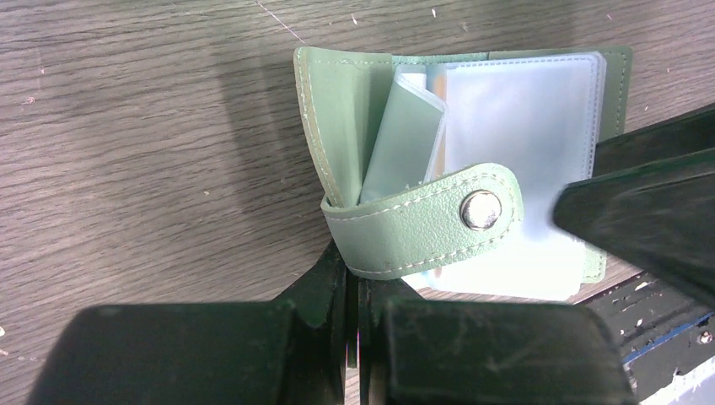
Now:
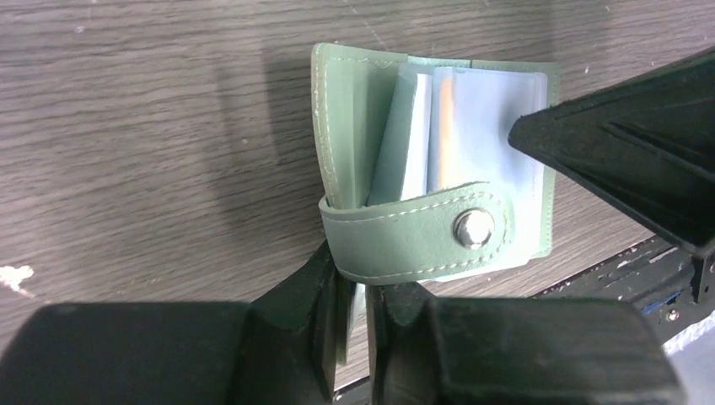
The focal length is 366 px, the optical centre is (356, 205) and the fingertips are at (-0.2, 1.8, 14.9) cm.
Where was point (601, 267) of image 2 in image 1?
[615, 290]
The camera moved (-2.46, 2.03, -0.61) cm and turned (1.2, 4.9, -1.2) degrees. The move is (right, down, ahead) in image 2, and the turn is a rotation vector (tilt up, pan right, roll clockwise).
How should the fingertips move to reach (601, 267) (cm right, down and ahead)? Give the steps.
Same point in image 1: (615, 290)
Lens distortion: small
With the camera's turn undone = (615, 290) rotated by (-1.2, -4.9, 1.2) degrees = (570, 298)
Disparity in x = 570 − 601 = -31 px
Pixels from centre = 570 − 356 = 214 px
Depth = (focal length × move right − pixels from centre × move ahead) / disparity = (366 × (-2.46) − 214 × (-0.61)) / (-31) = (-900.36 − (-130.54)) / (-31) = -769.82 / (-31) = 24.8 cm
Right of the camera ≈ 16.8 cm
Down from the camera ≈ 4.3 cm
Offset = (right, down, depth) − fingertips = (16.8, 4.3, 24.8) − (-0.2, 1.8, 14.9) = (17.0, 2.5, 9.9) cm
Would the fingertips close on that exact spot? no
